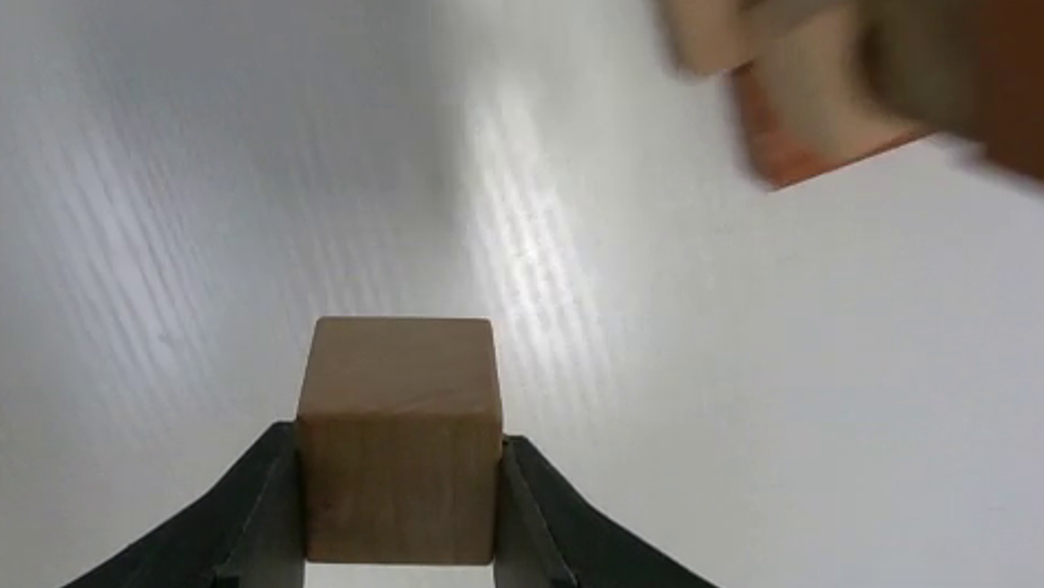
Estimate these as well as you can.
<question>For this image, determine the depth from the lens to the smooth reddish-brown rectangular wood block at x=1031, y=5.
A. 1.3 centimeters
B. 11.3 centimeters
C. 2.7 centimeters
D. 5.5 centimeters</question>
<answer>B.</answer>
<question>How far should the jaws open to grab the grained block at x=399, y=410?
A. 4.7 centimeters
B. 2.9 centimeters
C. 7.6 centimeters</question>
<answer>B.</answer>
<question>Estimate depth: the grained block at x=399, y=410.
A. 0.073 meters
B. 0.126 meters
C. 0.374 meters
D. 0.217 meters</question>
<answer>B.</answer>
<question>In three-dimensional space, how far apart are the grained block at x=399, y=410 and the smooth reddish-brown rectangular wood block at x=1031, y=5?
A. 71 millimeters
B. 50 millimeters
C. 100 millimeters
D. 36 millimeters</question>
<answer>C.</answer>
